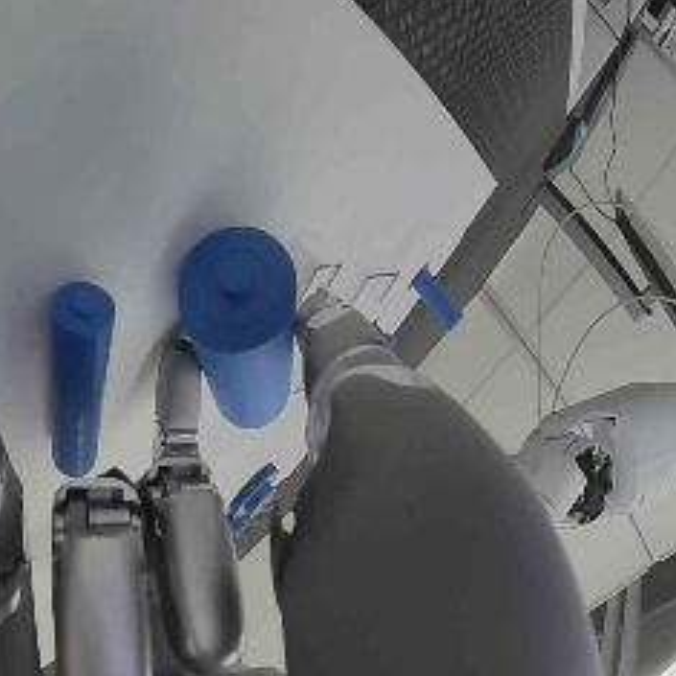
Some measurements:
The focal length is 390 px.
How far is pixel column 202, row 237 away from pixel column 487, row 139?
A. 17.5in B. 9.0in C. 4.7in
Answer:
B
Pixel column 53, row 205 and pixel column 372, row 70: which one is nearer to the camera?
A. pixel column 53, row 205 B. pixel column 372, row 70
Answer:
A
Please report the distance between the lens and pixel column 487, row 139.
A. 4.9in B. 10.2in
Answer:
B
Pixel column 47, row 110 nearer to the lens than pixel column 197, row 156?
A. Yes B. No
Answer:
A
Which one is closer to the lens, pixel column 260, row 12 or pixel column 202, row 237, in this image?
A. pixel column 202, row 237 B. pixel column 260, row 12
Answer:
B
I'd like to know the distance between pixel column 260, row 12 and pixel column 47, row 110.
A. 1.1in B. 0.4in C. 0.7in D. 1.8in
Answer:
D
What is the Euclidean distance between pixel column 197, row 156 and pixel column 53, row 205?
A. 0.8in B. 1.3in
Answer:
B
